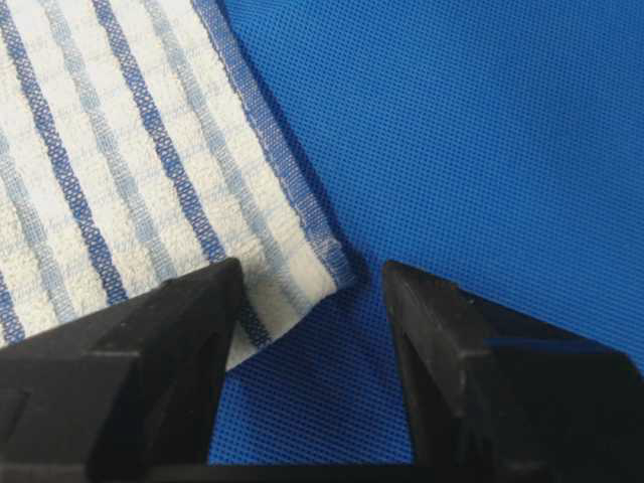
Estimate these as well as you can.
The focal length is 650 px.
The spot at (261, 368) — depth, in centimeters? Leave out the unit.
16.8
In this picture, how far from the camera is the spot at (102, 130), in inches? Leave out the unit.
6.2
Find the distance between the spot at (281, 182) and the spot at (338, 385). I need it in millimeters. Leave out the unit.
52
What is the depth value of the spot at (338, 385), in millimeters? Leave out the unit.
160
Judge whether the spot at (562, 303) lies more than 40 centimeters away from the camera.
No
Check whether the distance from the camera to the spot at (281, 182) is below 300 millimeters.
Yes
